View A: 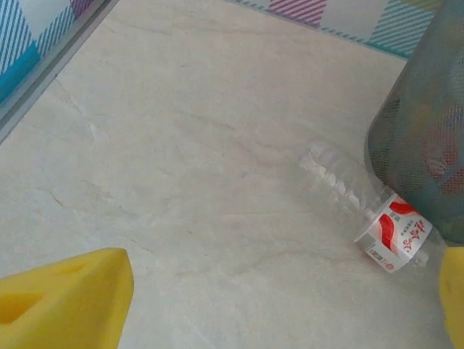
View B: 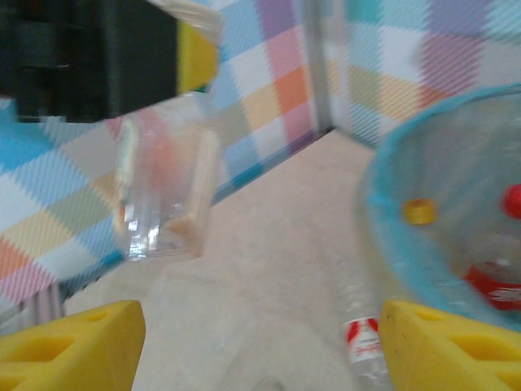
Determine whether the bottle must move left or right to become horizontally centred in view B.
Left.
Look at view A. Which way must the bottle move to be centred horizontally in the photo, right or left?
Left.
